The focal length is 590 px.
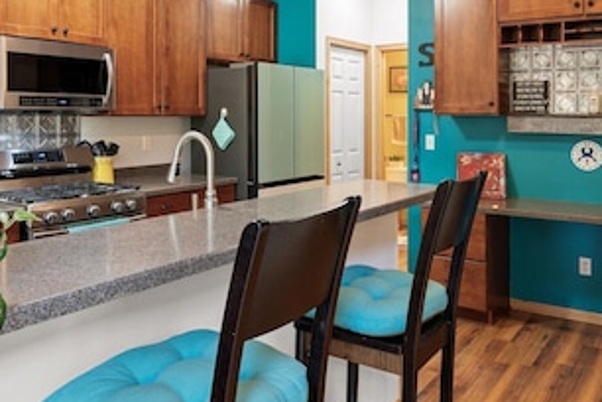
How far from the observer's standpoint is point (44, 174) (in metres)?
3.75

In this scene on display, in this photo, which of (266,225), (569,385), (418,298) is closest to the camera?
(266,225)

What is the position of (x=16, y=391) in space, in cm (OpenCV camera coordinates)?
(-57, 37, 126)

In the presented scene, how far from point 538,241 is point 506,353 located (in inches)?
37.5

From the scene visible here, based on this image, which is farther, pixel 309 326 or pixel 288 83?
pixel 288 83

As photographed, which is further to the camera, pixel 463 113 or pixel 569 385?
pixel 463 113

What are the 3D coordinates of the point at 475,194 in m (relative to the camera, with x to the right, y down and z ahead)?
(0.51, -0.03, 1.74)

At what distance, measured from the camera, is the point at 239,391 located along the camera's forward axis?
1.14 m

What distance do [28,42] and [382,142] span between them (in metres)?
3.71

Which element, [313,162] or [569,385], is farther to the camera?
[313,162]

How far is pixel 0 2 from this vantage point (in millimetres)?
3273

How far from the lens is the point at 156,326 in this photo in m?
1.58

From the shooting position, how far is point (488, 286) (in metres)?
3.86

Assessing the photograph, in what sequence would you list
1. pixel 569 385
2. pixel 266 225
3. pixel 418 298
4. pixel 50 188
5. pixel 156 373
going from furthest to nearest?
pixel 50 188, pixel 569 385, pixel 418 298, pixel 156 373, pixel 266 225

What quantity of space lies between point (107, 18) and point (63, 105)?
0.69 metres

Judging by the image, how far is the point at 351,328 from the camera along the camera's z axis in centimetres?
172

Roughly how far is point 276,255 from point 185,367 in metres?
0.36

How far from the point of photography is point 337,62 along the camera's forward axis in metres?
5.31

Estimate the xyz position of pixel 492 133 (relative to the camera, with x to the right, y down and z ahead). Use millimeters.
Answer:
(1361, -493, 4182)

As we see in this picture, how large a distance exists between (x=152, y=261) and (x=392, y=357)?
2.45 ft

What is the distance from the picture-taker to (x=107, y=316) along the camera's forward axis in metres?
1.44

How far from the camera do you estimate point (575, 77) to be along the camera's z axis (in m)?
3.78

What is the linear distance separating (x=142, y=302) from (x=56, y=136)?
2.83 metres
